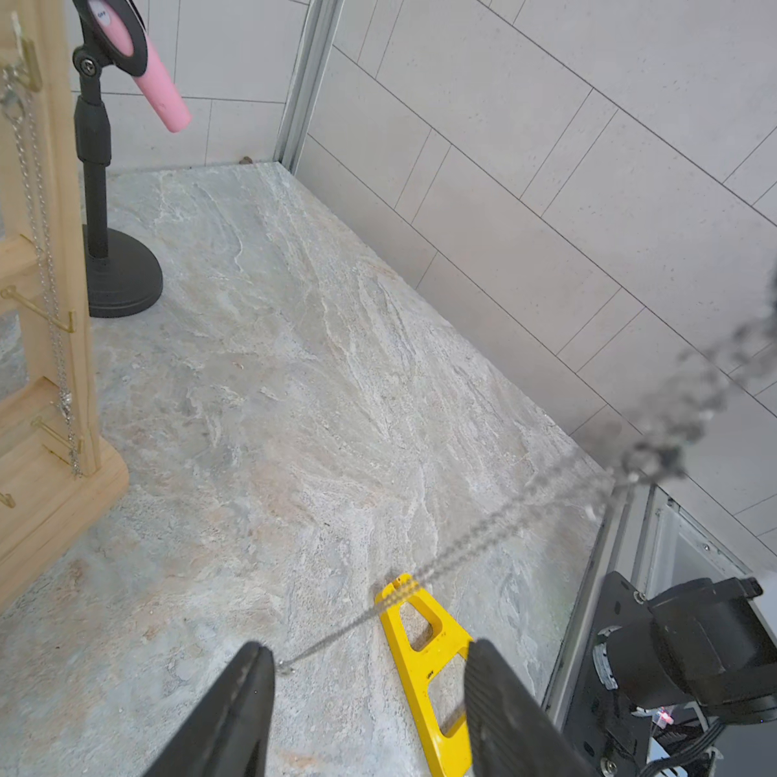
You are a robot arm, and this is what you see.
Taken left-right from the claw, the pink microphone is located 15.8 cm to the left.
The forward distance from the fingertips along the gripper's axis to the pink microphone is 31.9 cm.
